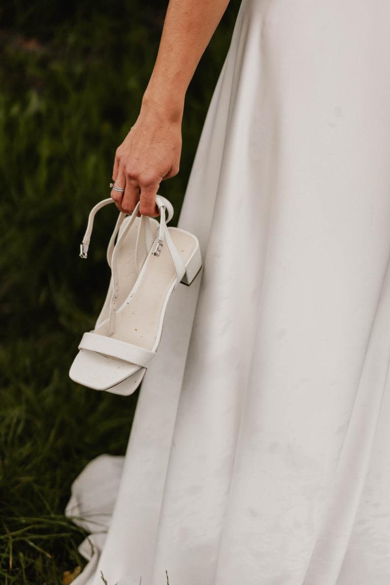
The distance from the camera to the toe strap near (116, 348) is 1093 mm.
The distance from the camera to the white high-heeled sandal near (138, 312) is 1175 mm.
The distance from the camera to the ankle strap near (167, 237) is 1133 mm.
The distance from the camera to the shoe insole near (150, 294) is 1181 mm.
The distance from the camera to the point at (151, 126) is 1067 mm.
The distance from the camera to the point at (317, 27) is 1025 mm.
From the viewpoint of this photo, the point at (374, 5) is 1010 mm away.
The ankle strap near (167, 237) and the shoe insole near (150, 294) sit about 88 mm from each other.
